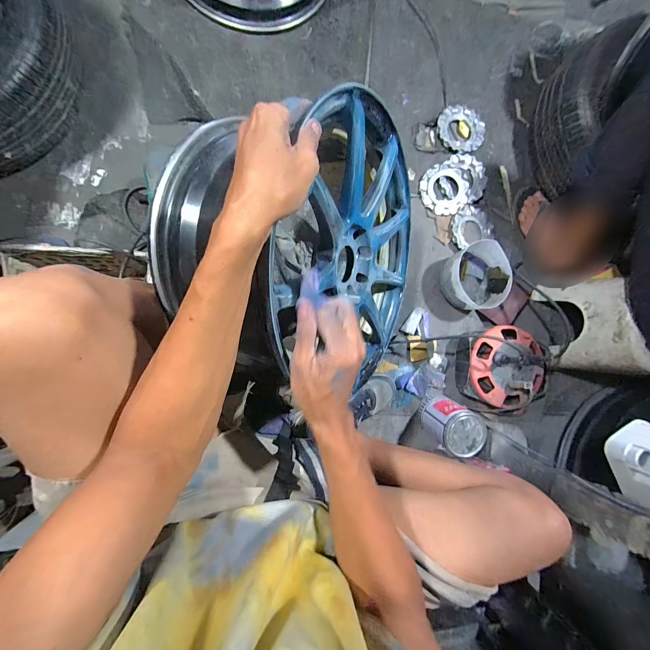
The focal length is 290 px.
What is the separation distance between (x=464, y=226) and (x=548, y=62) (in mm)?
558

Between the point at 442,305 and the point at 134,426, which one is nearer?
the point at 134,426

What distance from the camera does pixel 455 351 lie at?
2.488ft

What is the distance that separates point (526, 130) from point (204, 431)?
107.3 cm

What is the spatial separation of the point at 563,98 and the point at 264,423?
1.076m

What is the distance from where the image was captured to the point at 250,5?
0.712m

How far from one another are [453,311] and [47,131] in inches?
40.02

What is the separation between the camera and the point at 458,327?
0.785m

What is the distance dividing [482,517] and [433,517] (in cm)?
6.8

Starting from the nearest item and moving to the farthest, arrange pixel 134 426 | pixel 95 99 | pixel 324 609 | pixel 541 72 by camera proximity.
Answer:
pixel 134 426, pixel 324 609, pixel 95 99, pixel 541 72

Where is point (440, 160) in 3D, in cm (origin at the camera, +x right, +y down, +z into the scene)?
(31.4, -44.8, 78.8)

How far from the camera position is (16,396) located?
0.212 m

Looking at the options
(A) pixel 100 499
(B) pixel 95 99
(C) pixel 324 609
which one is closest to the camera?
(A) pixel 100 499

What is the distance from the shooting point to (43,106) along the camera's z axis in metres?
0.577

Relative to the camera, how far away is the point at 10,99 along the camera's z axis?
0.532 m

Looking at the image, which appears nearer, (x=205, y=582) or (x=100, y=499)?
(x=100, y=499)

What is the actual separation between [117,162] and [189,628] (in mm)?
853

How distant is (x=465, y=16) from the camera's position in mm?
814

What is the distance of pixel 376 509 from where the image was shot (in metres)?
0.326

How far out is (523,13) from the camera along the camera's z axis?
838mm

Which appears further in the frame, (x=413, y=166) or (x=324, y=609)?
(x=413, y=166)

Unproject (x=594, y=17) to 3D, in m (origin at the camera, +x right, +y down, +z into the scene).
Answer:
(0.791, -0.902, 0.849)

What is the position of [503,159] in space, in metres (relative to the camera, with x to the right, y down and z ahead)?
(0.502, -0.467, 0.816)
